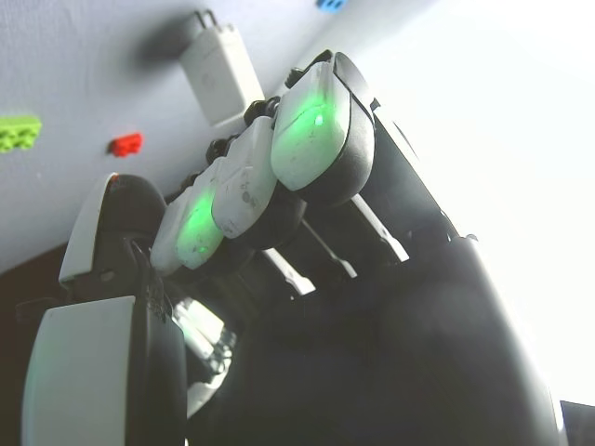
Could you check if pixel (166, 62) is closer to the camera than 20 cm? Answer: no
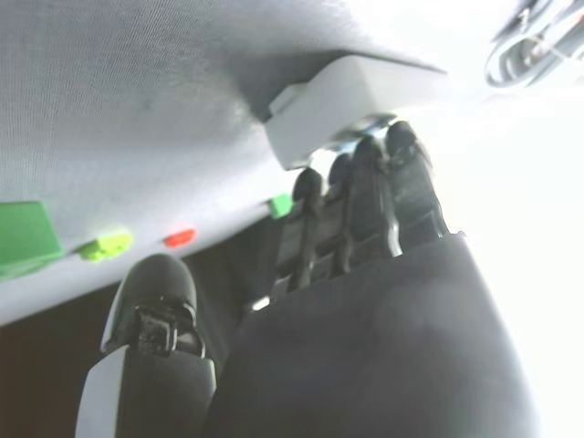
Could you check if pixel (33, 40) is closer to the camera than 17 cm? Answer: yes
